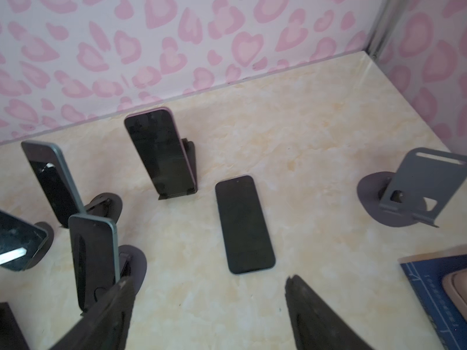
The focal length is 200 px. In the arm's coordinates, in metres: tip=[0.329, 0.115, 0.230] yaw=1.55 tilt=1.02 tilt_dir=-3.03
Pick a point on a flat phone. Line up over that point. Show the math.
Flat phone: at (245, 224)
Going straight down, the gripper lands at: (240, 295)
Offset right in the image ~ 0.017 m
Offset up in the image ~ 0.094 m
Image right, in the arm's axes = (cos(yaw), sin(yaw)) = (cos(1.55), sin(1.55)) = (0.021, 1.000)
Image up, in the arm's axes = (-sin(yaw), cos(yaw)) = (-1.000, 0.021)
Move = offset right * image right + offset up * image up = 0.017 * (0.021, 1.000) + 0.094 * (-1.000, 0.021) = (-0.094, 0.019) m
New position = tip + move = (0.329, 0.115) + (-0.094, 0.019) = (0.235, 0.134) m
Distance to move = sqrt((-0.094)**2 + 0.019**2) = 0.096 m
Lined up already (within 0.02 m)? 0.096 >= 0.02, so no
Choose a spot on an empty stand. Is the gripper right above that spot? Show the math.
Empty stand: at (426, 187)
Going straight down, the gripper lands at: (240, 295)
Offset right in the image ~ 0.237 m
Offset up in the image ~ 0.102 m
Image right, in the arm's axes = (cos(yaw), sin(yaw)) = (cos(1.55), sin(1.55)) = (0.021, 1.000)
Image up, in the arm's axes = (-sin(yaw), cos(yaw)) = (-1.000, 0.021)
Move = offset right * image right + offset up * image up = 0.237 * (0.021, 1.000) + 0.102 * (-1.000, 0.021) = (-0.097, 0.239) m
New position = tip + move = (0.329, 0.115) + (-0.097, 0.239) = (0.232, 0.354) m
Distance to move = sqrt((-0.097)**2 + 0.239**2) = 0.258 m
Lined up (within 0.02 m)? 0.258 >= 0.02, so no
